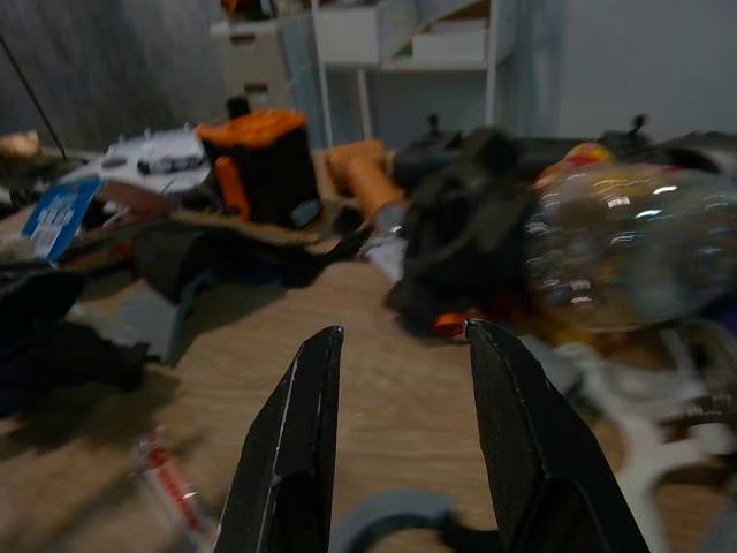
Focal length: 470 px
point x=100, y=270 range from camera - 35.2 cm
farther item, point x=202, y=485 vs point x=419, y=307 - point x=419, y=307
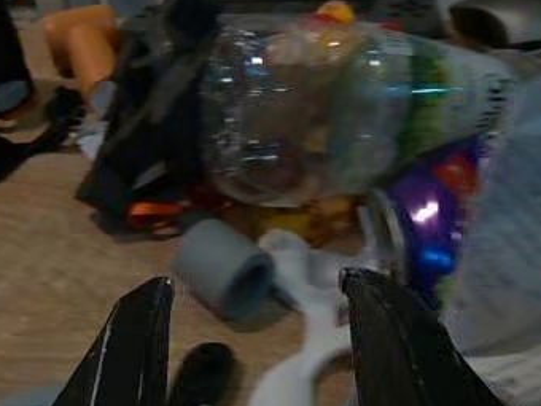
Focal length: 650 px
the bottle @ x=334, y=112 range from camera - 23.4 cm
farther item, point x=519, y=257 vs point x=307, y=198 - point x=307, y=198
